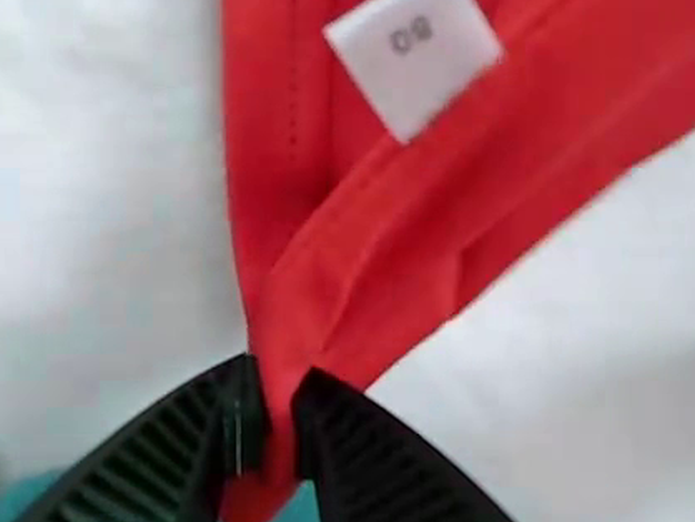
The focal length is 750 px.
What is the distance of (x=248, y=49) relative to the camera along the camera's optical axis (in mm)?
127

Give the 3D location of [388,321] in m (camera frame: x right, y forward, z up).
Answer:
(0.008, 0.148, -0.012)

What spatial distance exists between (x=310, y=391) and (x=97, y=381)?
5.8 centimetres

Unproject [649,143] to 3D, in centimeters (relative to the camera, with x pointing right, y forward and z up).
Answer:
(5.7, 14.5, 2.2)

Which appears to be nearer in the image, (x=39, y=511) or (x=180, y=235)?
(x=39, y=511)

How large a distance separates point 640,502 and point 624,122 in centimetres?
10.6

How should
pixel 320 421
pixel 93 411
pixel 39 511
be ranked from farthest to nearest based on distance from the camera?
1. pixel 93 411
2. pixel 320 421
3. pixel 39 511

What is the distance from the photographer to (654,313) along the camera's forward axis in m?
0.172

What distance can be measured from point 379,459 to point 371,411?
14 mm

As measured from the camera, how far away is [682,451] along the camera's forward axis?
190 millimetres

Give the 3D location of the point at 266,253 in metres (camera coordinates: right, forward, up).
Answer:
(-0.015, 0.141, 0.001)

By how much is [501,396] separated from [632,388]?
3.2 centimetres

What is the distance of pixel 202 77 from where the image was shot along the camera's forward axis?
0.137 meters

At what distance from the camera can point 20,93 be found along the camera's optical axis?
134mm

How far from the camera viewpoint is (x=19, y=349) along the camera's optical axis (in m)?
0.154

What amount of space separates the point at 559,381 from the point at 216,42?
0.107m

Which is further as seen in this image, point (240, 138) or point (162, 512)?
point (240, 138)

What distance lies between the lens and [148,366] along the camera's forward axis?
16.0 centimetres

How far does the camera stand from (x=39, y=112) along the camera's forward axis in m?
0.135

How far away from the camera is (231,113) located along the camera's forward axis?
132 mm

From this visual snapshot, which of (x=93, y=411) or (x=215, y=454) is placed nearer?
(x=215, y=454)

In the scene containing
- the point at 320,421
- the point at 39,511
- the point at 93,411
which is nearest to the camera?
the point at 39,511

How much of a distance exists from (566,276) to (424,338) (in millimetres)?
36
